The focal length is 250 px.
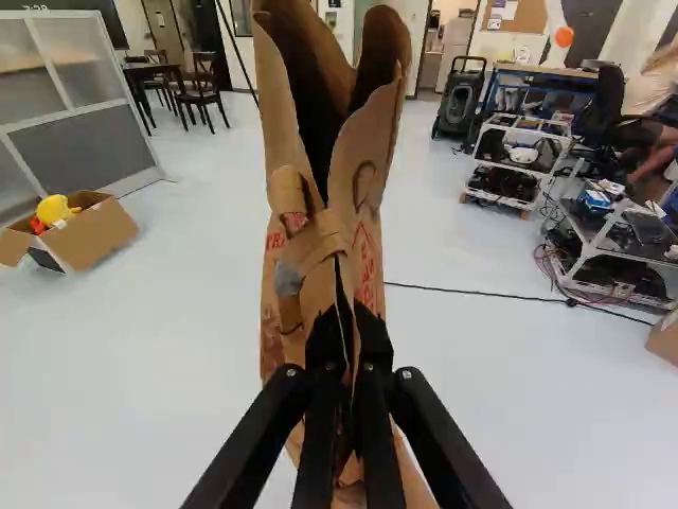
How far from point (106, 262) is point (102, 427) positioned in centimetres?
106.4

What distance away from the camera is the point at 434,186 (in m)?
2.514

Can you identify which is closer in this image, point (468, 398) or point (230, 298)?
point (468, 398)

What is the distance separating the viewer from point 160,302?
130.0cm

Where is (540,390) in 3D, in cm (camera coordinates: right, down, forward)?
(78.5, 50.7, 100.5)

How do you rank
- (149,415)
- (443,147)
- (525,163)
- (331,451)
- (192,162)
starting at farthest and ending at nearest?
(443,147) → (192,162) → (525,163) → (149,415) → (331,451)

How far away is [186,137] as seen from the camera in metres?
3.499

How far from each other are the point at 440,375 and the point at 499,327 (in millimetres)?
448

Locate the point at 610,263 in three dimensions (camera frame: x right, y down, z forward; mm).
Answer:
(1515, -12, 1407)

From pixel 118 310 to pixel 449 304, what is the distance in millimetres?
1700

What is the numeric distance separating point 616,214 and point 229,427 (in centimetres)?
190.4

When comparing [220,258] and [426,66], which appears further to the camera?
[426,66]

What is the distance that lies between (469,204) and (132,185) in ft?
9.726

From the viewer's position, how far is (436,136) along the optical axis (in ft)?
12.635

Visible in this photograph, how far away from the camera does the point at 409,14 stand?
495.1cm

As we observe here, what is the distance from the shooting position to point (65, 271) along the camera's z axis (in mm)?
1417

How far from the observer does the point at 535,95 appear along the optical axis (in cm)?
337.0

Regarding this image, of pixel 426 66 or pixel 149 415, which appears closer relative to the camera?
pixel 149 415

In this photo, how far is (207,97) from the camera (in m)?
3.119

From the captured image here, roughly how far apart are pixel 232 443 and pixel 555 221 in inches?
101.76

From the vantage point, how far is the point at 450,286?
1.460 metres

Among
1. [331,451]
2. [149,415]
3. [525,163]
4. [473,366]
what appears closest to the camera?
[331,451]

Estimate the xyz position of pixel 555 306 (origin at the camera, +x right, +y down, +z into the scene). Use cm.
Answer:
(113.9, 22.6, 135.8)
